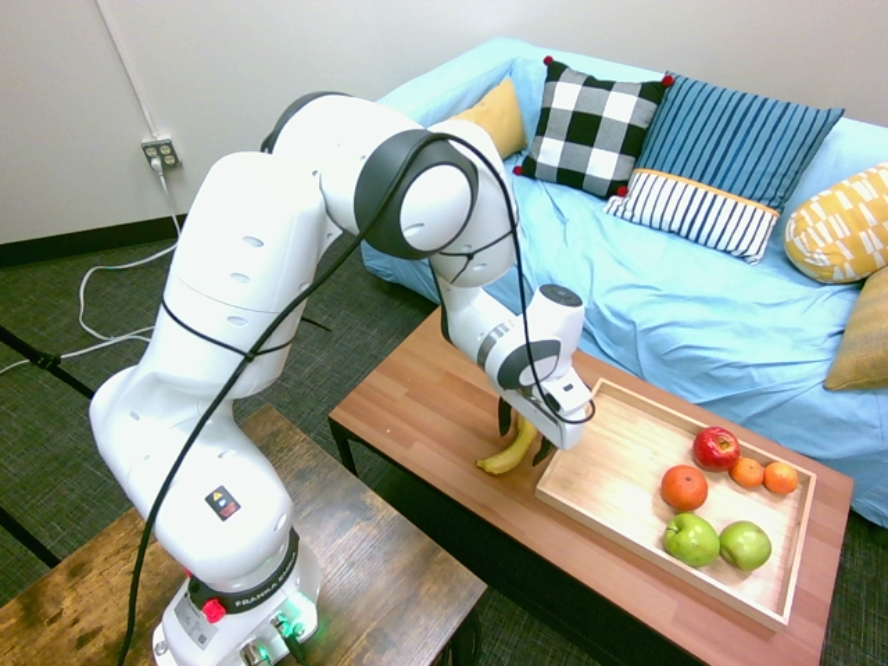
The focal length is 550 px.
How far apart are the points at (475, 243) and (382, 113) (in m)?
0.17
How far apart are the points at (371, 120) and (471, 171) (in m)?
0.09
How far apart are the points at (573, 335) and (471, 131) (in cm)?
38.7
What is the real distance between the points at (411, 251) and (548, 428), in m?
0.55
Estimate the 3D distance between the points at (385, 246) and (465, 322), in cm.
38.0
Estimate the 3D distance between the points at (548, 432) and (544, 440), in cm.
3.4
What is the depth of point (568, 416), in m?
0.87
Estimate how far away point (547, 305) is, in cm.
79.7
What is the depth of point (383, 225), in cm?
43.5
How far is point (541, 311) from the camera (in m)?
0.80
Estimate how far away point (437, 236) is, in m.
0.45
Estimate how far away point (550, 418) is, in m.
0.91
